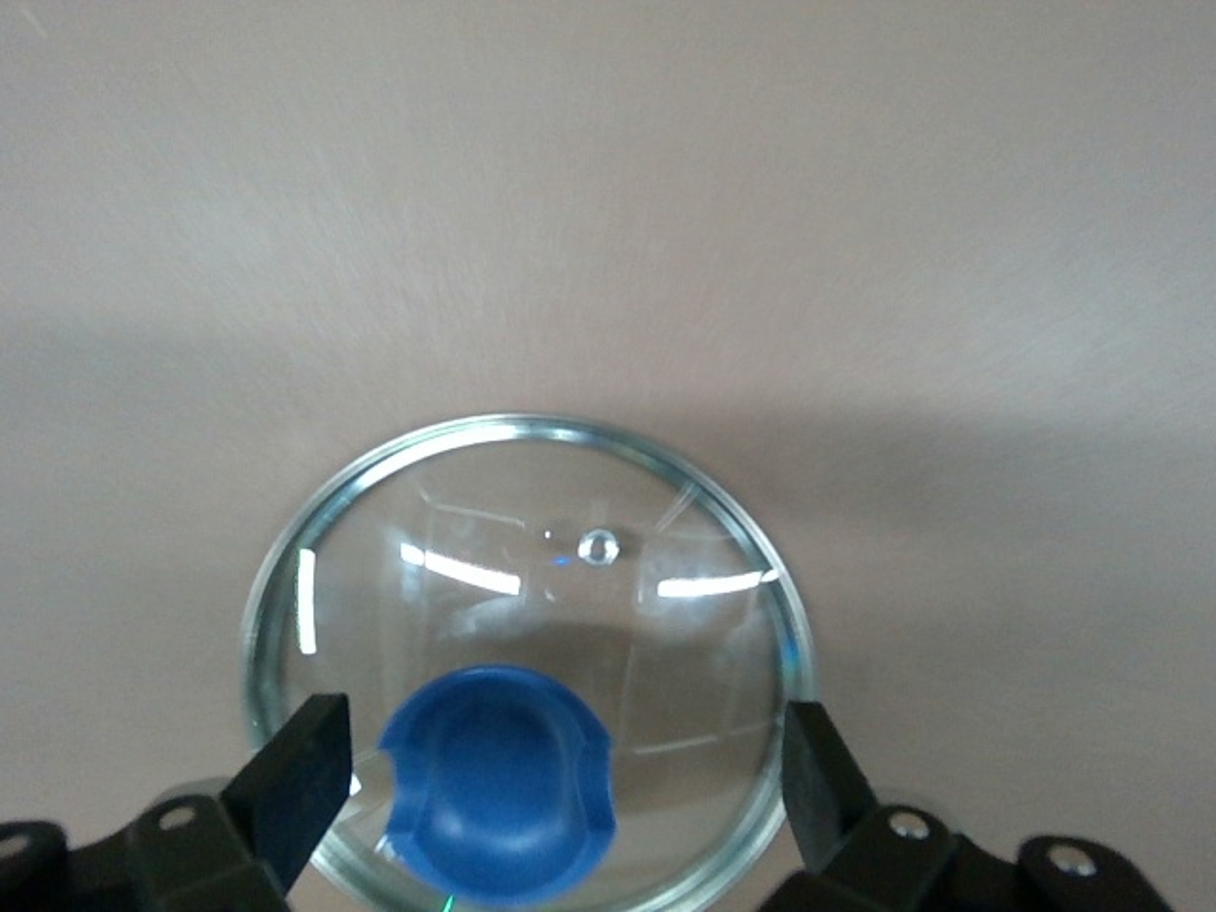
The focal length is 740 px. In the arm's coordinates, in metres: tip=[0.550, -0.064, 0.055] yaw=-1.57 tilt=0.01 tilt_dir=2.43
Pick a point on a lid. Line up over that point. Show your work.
Lid: at (563, 635)
Spot straight below the gripper: (569, 730)
Offset right in the picture ≈ -0.005 m
Offset up in the picture ≈ 0.004 m
Picture right, in the arm's axes = (cos(yaw), sin(yaw)) = (cos(-1.57), sin(-1.57)) = (0.001, -1.000)
Picture up, in the arm's axes = (-sin(yaw), cos(yaw)) = (1.000, 0.001)
Move = offset right · picture right + offset up · picture up = -0.005 · (0.001, -1.000) + 0.004 · (1.000, 0.001) = (0.004, 0.005) m
Target = tip + move = (0.550, -0.064) + (0.004, 0.005) = (0.554, -0.059) m
Distance to move = √(0.004² + 0.005²) = 0.006 m
Lined up to begin with (within 0.02 m)? 0.006 < 0.02, so yes
